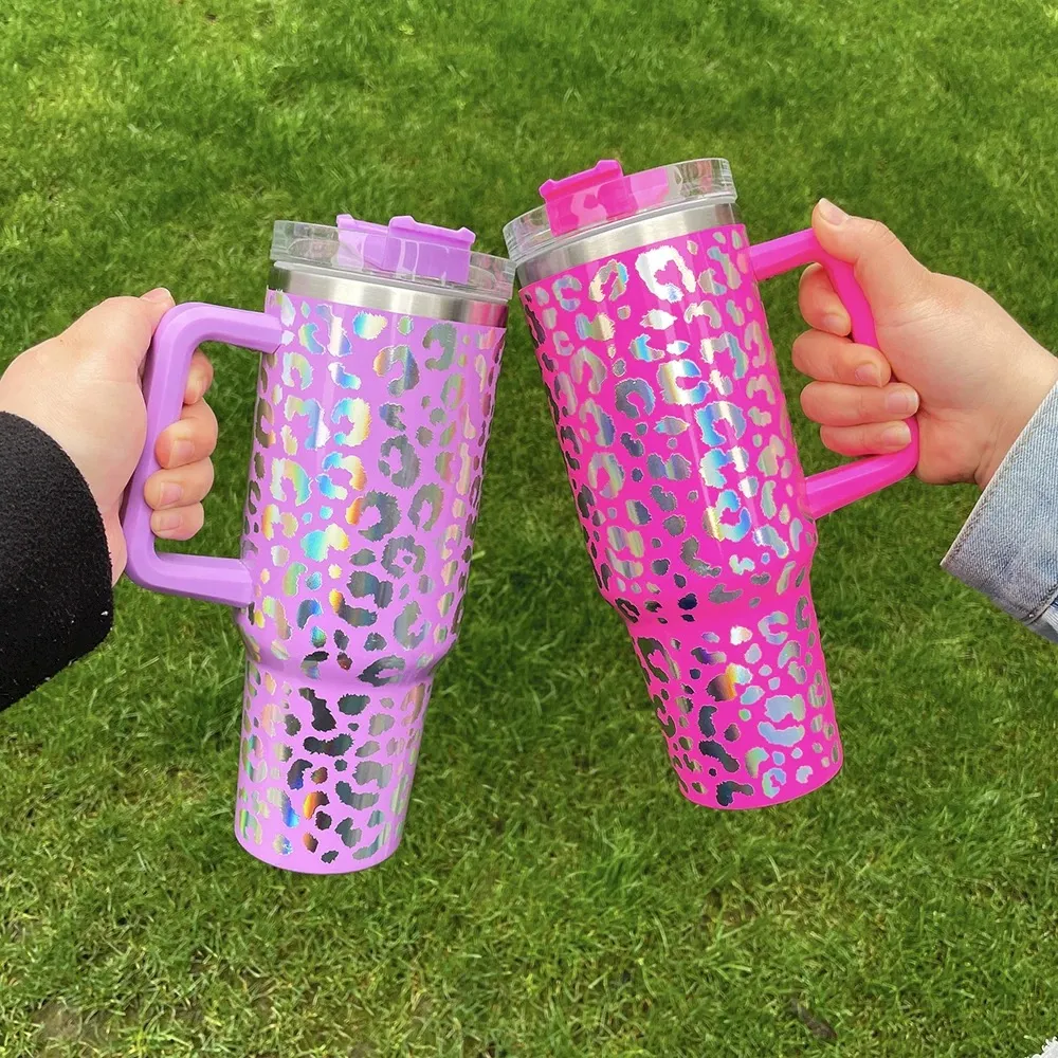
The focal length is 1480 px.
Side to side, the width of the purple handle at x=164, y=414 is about 65 mm.
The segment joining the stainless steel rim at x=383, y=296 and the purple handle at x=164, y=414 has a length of 106 mm.
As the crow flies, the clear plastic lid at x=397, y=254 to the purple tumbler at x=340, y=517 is 107 mm.
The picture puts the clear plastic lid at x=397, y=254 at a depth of 583 mm.
